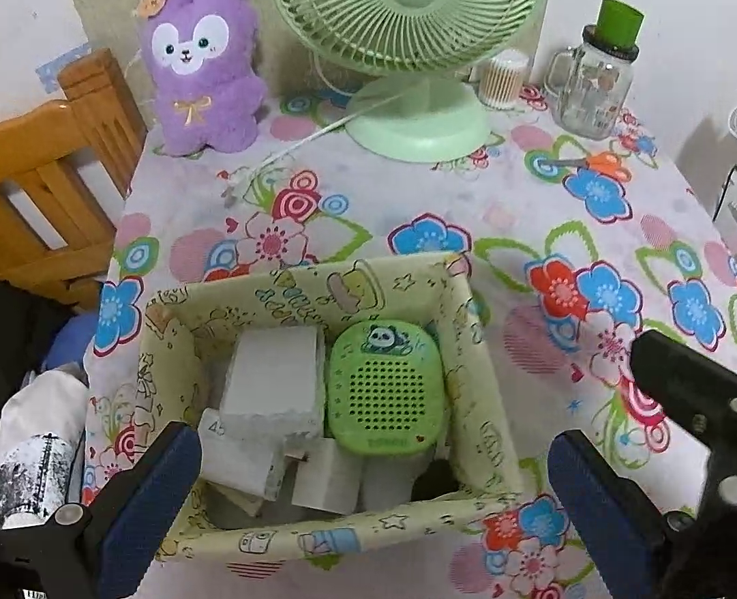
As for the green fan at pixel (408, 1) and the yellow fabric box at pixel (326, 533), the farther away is the green fan.
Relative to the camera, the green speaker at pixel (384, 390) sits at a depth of 26 cm.
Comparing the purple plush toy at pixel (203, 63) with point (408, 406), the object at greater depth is the purple plush toy at pixel (203, 63).
